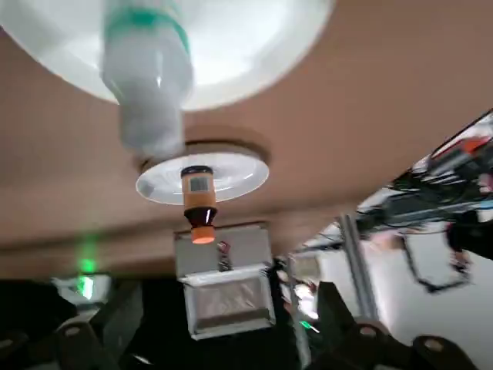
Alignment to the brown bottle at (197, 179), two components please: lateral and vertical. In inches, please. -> Left: 2.5 inches, up: 1.3 inches
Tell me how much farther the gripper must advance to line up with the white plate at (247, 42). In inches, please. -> Around 3.0 inches
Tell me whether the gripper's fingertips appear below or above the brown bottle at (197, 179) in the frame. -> Below
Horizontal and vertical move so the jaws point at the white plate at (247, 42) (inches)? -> Right: 0.3 inches, up: 5.8 inches
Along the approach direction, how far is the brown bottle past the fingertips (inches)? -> Around 9.7 inches
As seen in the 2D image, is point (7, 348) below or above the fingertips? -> Below
